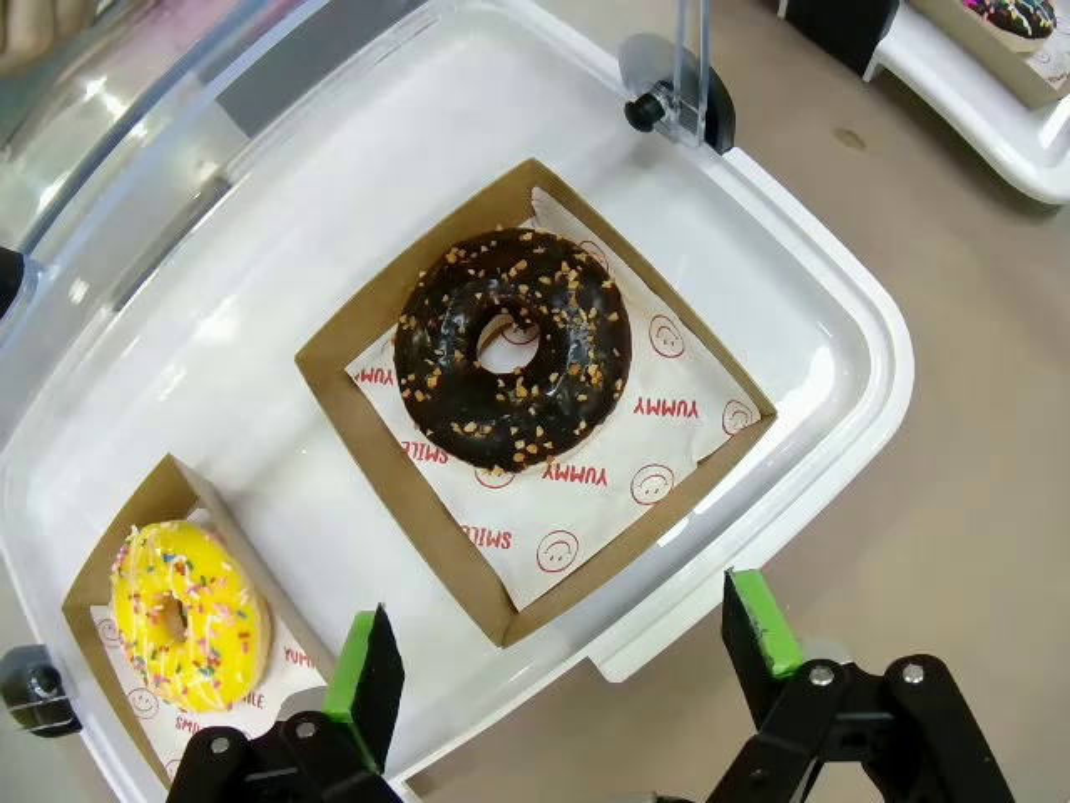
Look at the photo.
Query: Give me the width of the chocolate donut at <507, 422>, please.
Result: 9.1 cm
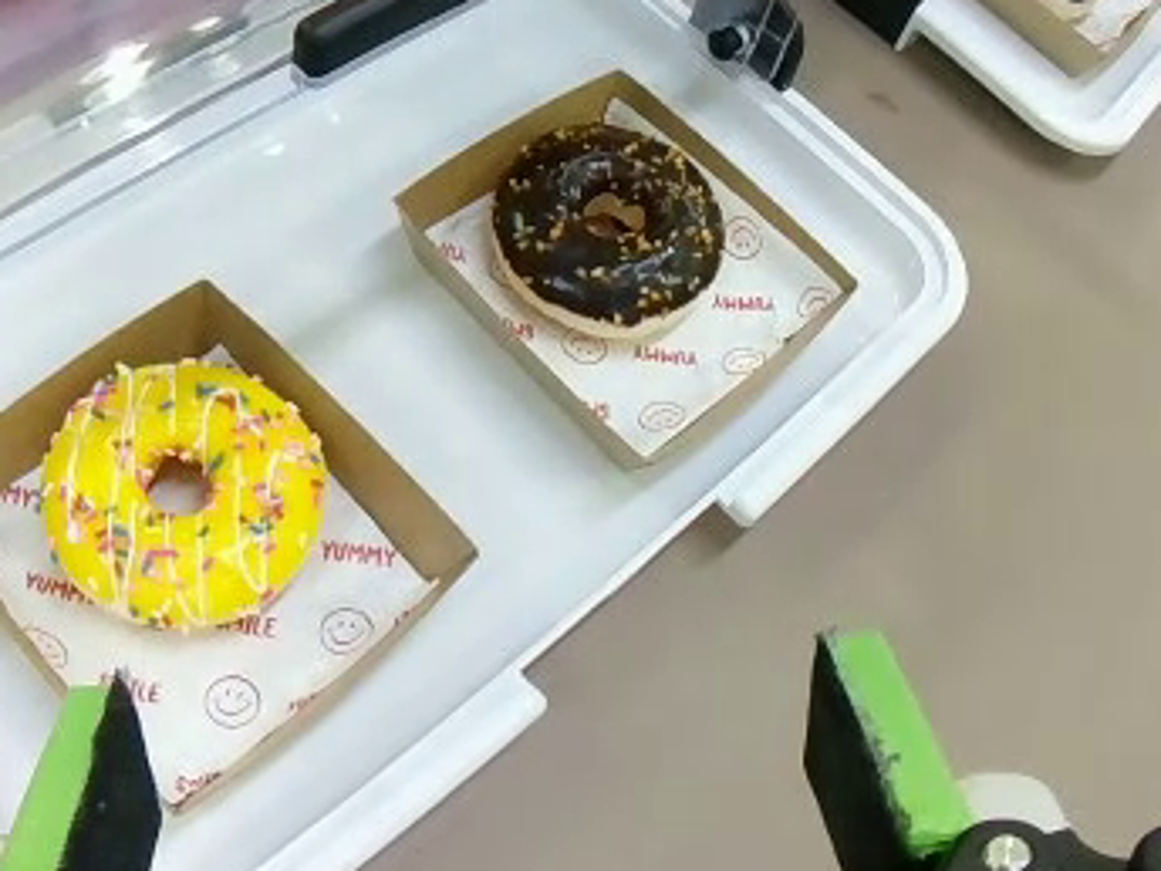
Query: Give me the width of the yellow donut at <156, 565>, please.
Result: 9.2 cm
